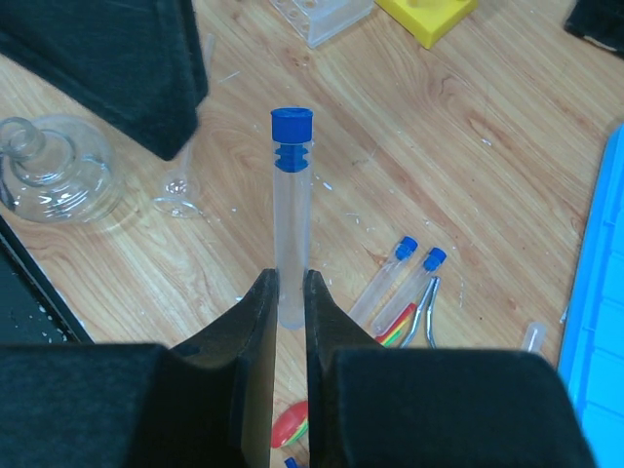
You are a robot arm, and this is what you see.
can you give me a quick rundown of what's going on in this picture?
a dark gripper is holding a clear tube with a blue cap upright over a wooden surface. more capped tubes, a metal tool and some glassware are lying around, with a bright blue plastic item on the right and something yellow at the top.
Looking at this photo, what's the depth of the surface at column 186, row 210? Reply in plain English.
That's 0.299 m.
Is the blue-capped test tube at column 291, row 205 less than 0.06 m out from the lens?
nope
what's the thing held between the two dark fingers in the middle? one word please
tube
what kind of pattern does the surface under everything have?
light brown wood grain
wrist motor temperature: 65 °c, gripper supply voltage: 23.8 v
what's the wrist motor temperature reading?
65 °c
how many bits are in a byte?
eight bits
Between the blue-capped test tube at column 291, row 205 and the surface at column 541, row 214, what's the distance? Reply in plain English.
About 0.285 m apart.
